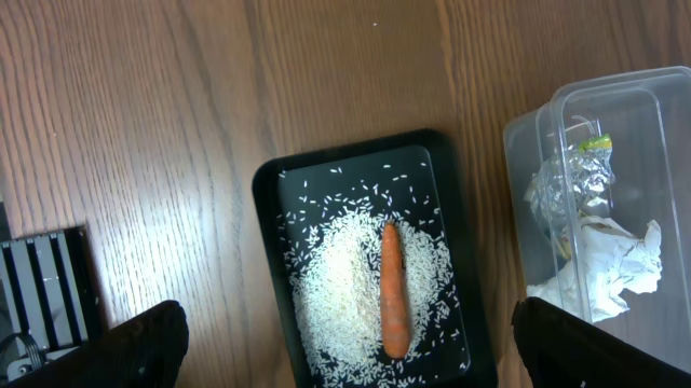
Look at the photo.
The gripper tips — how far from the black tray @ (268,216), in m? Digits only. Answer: 0.264
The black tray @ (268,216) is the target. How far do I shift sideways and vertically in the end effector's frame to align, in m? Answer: 0.079 left, 0.099 down
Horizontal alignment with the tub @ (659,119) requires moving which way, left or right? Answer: right
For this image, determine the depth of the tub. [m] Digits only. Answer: 0.320
